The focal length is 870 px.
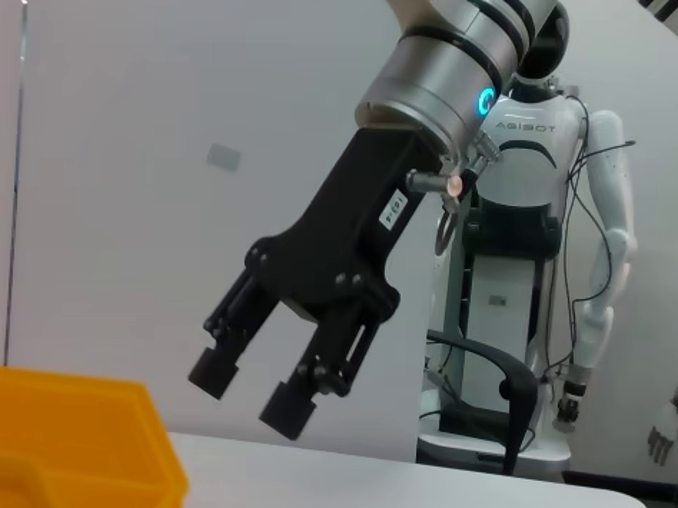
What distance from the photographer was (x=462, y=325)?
8.528ft

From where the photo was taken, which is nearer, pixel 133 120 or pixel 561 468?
pixel 133 120

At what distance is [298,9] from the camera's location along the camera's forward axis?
2.599 ft

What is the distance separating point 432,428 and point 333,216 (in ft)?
6.986

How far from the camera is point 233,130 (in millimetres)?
807

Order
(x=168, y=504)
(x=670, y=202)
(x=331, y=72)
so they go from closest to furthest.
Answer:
(x=168, y=504)
(x=331, y=72)
(x=670, y=202)

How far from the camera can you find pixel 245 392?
2.720ft

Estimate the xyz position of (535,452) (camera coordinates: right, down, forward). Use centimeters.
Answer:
(52.6, 53.2, 236.7)

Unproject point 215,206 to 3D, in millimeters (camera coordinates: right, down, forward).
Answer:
(-116, -44, 815)

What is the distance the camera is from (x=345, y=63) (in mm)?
794

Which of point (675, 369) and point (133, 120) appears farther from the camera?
point (675, 369)

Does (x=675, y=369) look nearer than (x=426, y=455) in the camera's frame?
No

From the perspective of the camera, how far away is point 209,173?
81.3 cm

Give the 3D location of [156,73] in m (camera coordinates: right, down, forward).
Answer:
(-0.170, -0.168, 0.808)

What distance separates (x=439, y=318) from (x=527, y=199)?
506 mm

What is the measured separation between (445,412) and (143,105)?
1.867 m

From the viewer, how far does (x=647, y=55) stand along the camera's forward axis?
2.650m

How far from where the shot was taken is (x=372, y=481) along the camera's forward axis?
74.8 cm

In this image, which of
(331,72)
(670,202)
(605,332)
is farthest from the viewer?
(670,202)

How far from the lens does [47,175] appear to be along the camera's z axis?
2.697 ft

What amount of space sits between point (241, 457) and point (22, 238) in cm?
29.4

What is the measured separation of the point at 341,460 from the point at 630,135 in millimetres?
2198

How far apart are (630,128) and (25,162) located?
7.418ft
